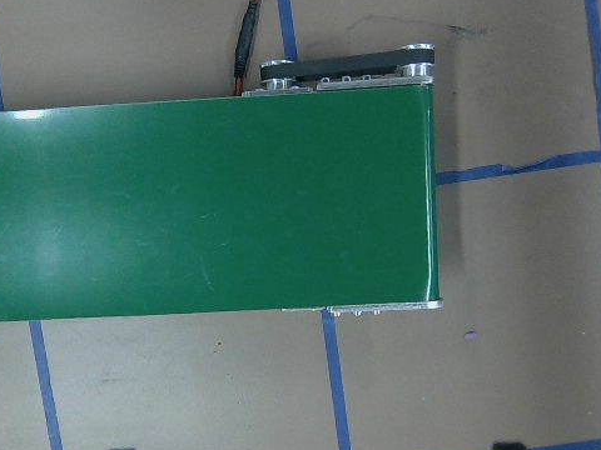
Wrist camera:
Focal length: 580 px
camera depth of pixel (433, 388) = 0.491 m
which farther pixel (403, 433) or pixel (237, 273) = pixel (403, 433)
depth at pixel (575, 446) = 0.497 m
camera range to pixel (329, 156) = 0.410 m
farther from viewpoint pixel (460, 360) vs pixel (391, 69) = pixel (460, 360)
